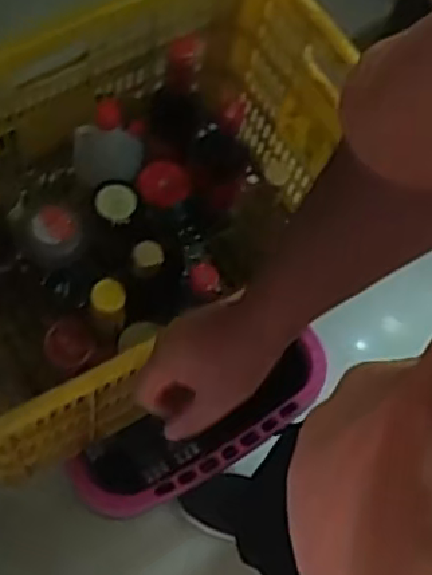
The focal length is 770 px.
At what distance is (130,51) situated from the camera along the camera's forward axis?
88.9cm

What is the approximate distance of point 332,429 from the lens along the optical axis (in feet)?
2.052

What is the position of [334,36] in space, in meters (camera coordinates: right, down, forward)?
(0.123, -0.264, 0.825)

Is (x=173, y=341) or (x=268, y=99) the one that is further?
(x=268, y=99)

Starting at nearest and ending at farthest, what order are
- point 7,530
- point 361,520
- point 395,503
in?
1. point 395,503
2. point 361,520
3. point 7,530

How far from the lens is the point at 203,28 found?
0.926 meters

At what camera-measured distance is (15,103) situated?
2.820 ft

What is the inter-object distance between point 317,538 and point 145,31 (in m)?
0.581

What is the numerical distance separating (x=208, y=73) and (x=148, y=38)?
136mm

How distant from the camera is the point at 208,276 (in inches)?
31.91

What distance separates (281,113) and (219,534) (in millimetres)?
771

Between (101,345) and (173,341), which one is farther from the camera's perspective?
(101,345)

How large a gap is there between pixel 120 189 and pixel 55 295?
14.9cm

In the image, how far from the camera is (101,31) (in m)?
0.836

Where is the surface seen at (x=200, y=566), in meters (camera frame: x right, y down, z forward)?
(-0.030, 0.497, 1.385)

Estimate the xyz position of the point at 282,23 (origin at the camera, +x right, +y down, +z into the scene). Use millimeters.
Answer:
(73, -298, 877)

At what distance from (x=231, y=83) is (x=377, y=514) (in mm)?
692

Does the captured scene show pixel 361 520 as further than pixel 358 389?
No

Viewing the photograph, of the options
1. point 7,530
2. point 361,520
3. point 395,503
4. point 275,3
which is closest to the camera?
point 395,503

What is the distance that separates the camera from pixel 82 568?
1.348 metres

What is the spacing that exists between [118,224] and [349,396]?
1.317ft

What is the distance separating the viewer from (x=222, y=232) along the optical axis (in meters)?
1.003

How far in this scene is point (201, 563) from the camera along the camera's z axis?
138.5cm
